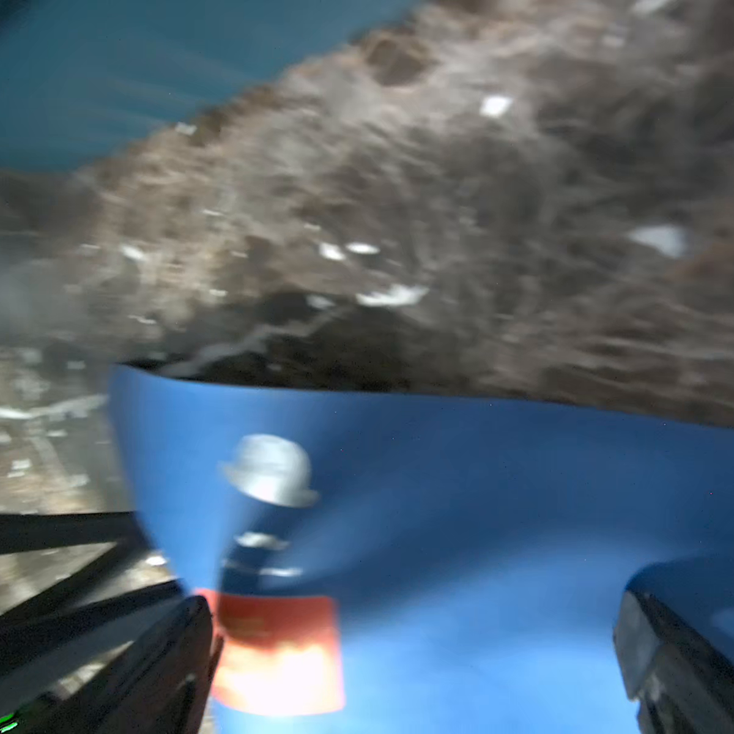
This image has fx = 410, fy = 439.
Query: Moving from the orange-red rectangular sticker at column 255, row 674 to the navy blue paper envelope at column 471, row 521, does the horizontal pixel coordinate increase?
Result: yes
Query: Looking from the camera, where would a wedge on the navy blue paper envelope at column 471, row 521 stop it from drifting sideways into the orange-red rectangular sticker at column 255, row 674, right or left?
Result: left
